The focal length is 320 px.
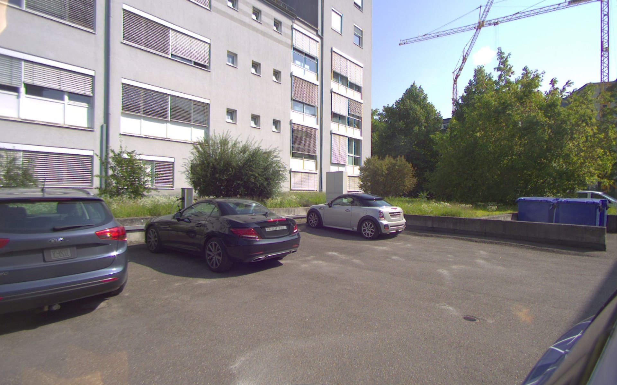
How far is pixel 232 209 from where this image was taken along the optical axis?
603 cm

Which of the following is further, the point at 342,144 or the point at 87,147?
the point at 342,144

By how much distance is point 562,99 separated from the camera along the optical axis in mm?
16346

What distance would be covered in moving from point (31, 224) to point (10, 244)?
25cm

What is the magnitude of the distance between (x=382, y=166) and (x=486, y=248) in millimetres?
13540

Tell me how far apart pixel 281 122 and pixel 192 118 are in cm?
607

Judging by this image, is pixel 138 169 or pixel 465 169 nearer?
pixel 138 169

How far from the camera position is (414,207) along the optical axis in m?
12.4

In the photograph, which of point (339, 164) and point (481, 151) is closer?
point (481, 151)

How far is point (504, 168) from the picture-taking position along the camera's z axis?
66.7ft

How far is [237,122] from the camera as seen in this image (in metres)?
17.8

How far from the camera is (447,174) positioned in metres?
18.8

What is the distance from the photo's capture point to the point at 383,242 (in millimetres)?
9180

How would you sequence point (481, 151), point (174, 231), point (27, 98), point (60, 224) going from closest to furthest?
point (60, 224)
point (174, 231)
point (27, 98)
point (481, 151)

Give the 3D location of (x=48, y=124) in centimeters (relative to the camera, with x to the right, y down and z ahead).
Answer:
(-934, -224, 1163)

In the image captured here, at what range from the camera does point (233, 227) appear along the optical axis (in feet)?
18.4

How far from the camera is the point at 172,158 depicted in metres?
15.1

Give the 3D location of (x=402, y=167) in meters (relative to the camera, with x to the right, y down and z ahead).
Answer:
(6.71, -1.41, 21.71)

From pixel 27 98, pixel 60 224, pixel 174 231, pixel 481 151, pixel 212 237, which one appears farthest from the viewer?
pixel 481 151

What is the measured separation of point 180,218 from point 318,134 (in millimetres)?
17259

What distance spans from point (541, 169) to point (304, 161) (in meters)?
13.5

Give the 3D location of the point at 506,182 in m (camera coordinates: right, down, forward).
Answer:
(10.87, -0.35, 17.16)

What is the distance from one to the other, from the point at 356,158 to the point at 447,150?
35.5 feet
